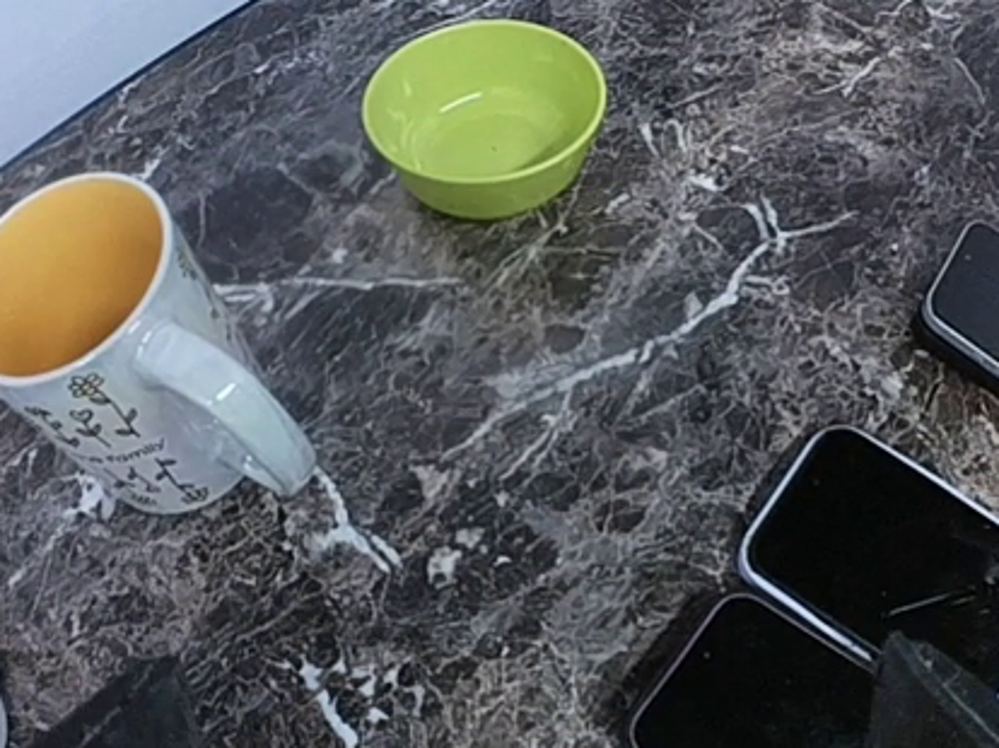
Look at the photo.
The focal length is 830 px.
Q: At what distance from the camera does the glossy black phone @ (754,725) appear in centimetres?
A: ~24.7 centimetres
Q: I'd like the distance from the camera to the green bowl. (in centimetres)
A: ~42.1 centimetres
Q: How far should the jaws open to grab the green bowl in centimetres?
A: ~11.0 centimetres
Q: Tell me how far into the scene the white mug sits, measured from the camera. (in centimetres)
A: ~29.9 centimetres
